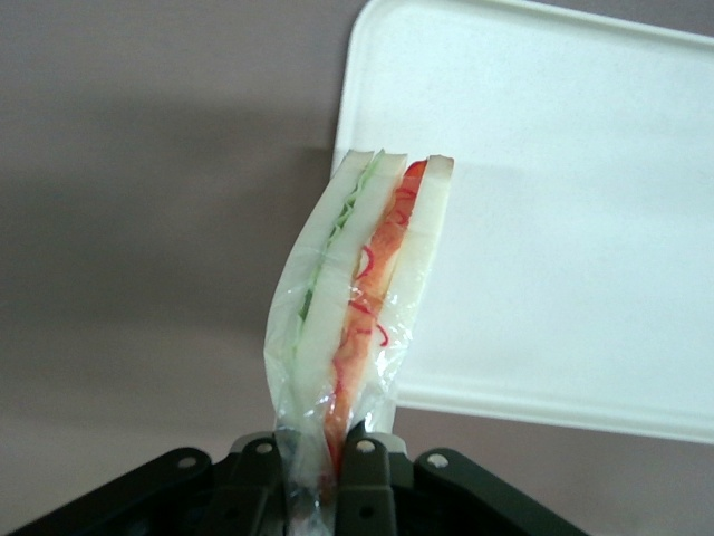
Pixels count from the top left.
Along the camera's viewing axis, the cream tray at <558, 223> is twenty-eight centimetres out.
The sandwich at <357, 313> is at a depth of thirteen centimetres.
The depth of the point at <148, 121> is twenty-five centimetres.
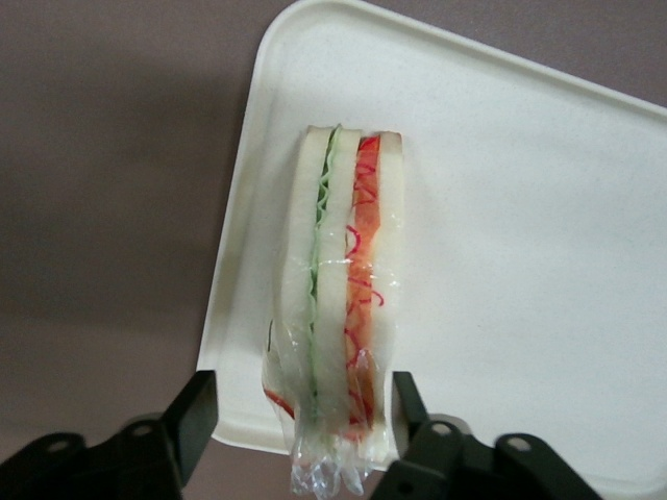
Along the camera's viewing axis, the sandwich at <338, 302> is fifteen centimetres out.
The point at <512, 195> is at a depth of twenty-two centimetres.
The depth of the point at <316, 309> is fifteen centimetres.
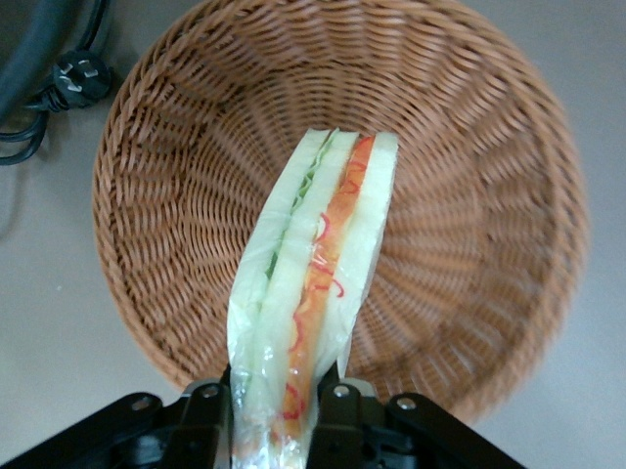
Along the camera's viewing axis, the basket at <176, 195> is twenty-eight centimetres out.
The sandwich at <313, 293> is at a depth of fourteen centimetres.
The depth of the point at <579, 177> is nineteen centimetres.
